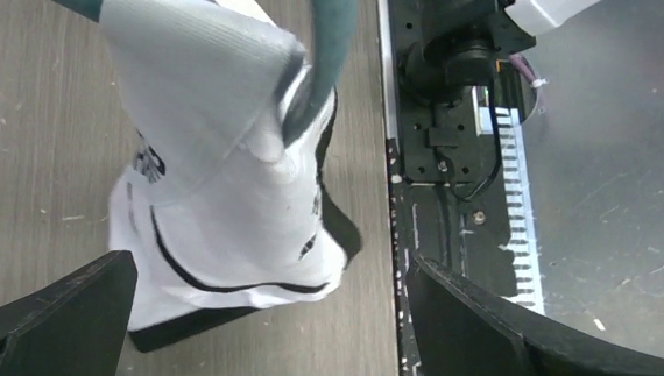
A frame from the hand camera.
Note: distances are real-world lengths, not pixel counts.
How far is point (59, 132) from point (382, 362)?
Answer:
33.2 cm
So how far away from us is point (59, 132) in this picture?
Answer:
40.5 cm
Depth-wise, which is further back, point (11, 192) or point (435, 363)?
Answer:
point (11, 192)
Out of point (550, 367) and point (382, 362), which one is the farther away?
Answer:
point (382, 362)
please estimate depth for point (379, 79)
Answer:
47.8 cm
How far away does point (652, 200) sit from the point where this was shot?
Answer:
49.7 cm
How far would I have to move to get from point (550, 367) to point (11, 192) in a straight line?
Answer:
42.8 cm
